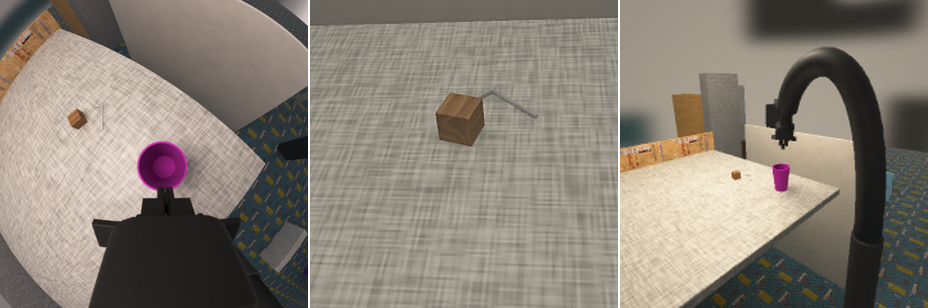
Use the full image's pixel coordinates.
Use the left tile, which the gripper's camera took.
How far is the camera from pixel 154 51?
2.614 ft

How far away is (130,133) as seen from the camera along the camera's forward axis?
35.0 centimetres

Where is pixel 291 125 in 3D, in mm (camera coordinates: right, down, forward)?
(1451, -300, 1123)

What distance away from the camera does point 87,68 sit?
387 millimetres

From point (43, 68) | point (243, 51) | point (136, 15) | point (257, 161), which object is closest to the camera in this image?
point (257, 161)

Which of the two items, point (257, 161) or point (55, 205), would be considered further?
point (55, 205)

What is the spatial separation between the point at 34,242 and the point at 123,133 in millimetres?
505

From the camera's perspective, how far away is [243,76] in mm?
498

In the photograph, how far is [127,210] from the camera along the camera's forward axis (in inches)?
13.12

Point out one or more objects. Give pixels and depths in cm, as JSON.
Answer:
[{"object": "cube", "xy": [77, 119], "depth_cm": 33.3}, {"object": "hex key", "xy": [102, 115], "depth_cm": 35.8}, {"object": "cup", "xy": [161, 165], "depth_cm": 33.2}]

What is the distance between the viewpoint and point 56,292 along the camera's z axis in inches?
12.82

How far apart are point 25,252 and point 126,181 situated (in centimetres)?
55.7

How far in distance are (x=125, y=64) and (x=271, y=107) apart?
60.8 centimetres

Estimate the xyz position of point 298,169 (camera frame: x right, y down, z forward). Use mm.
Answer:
(1508, 164, 1071)

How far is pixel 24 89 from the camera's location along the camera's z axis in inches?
16.51

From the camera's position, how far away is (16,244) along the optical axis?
361mm

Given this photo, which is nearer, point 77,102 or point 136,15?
point 77,102

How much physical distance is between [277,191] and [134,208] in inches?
57.40
